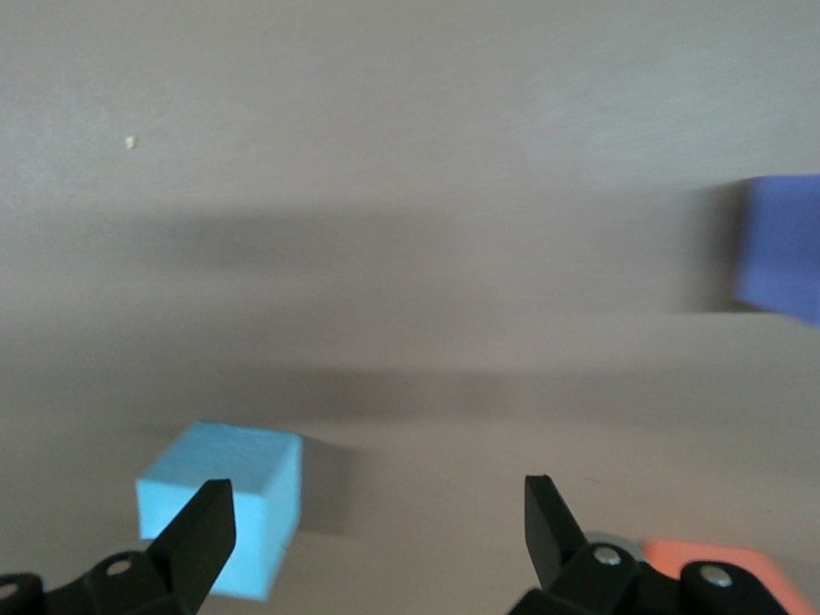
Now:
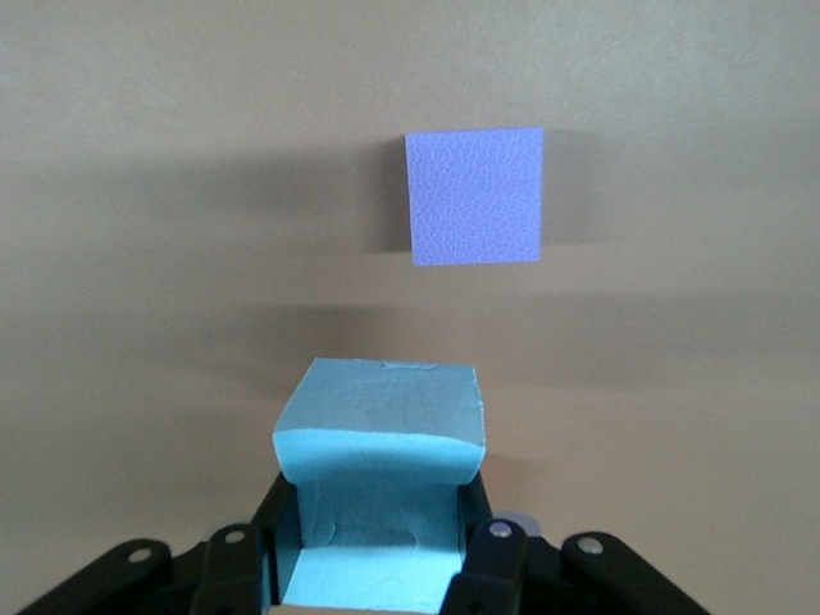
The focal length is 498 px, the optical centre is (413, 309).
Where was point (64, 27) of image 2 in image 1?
[386, 50]
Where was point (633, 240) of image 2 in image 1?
out of view
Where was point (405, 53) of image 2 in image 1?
[777, 93]
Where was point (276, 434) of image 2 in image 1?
moved
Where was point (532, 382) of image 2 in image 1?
out of view
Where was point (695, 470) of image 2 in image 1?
out of view
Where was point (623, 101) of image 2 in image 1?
out of view
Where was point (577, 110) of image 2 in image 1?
out of view
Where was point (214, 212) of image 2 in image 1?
[512, 261]
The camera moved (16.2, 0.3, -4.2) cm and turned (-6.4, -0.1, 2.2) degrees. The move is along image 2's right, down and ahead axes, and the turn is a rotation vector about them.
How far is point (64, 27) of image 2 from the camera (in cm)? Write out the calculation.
Match in image 1: (386, 50)
Lens distortion: small
Corrected for the turn = (386, 50) rotated by (6.4, 0.1, -2.2) degrees = (373, -24)
Disparity in x = 373 - 64 = 309 px
Pixels from centre = 373 - 413 = -40 px
Depth = (focal length * move right - pixels from centre * move ahead) / disparity = (498 * 16.2 - (-40) * (-4.2)) / 309 = (8067.6 - 168) / 309 = 7899.6 / 309 = 25.6 cm
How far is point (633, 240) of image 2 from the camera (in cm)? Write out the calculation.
Match in image 1: out of view, so can't triangulate
Depth ~ 27.7 cm
